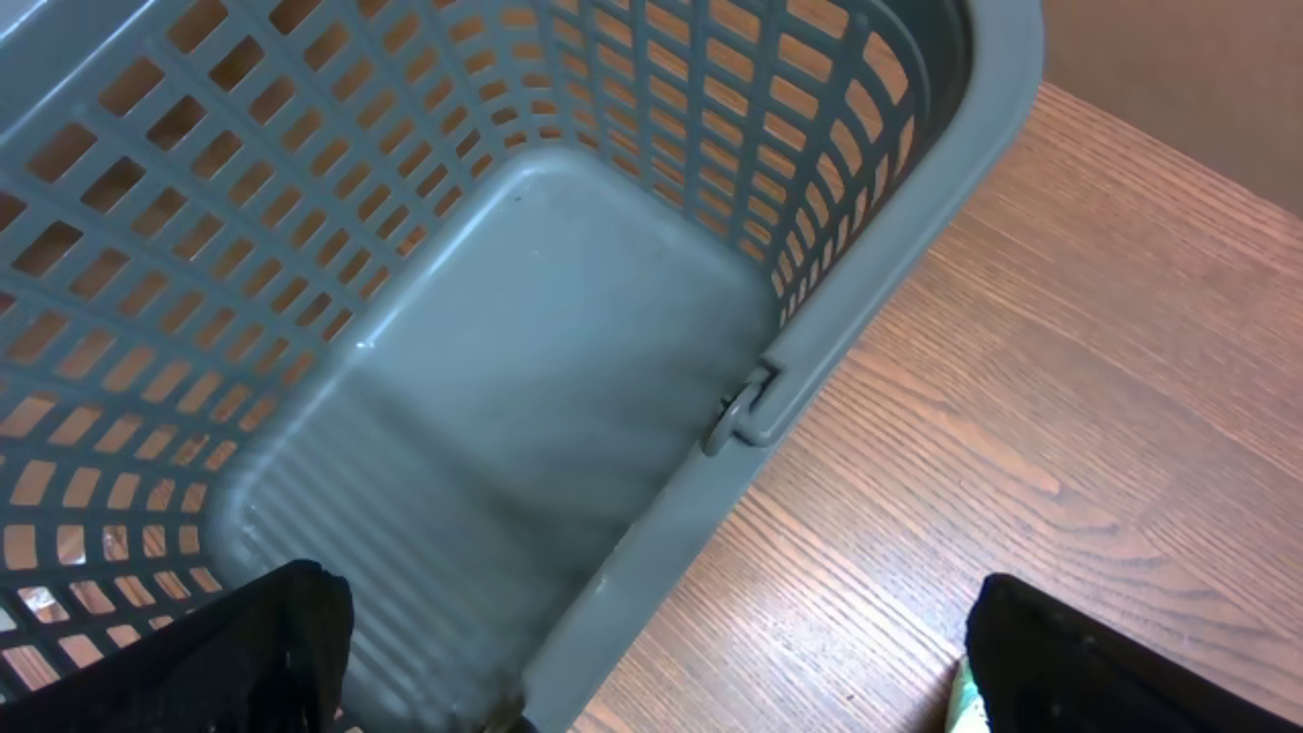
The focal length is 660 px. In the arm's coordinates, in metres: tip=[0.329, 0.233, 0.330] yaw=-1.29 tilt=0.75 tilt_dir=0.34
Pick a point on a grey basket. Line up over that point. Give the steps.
Grey basket: pixel (510, 306)
Where the gripper would land: (664, 587)
Gap right in the picture ≈ -0.113 m
Gap up in the picture ≈ 0.170 m
Picture right, in the arm's axes = (cos(yaw), sin(yaw)) = (cos(-1.29), sin(-1.29)) = (0.277, -0.961)
Picture up, in the arm's axes = (-sin(yaw), cos(yaw)) = (0.961, 0.277)
Move = gap right * picture right + gap up * picture up = -0.113 * (0.277, -0.961) + 0.170 * (0.961, 0.277) = (0.132, 0.156) m
Target = tip + move = (0.329, 0.233) + (0.132, 0.156) = (0.461, 0.389) m
Distance to move = sqrt(0.132^2 + 0.156^2) = 0.204 m
Lined up before the move (within 0.02 m)? 0.204 >= 0.02, so no
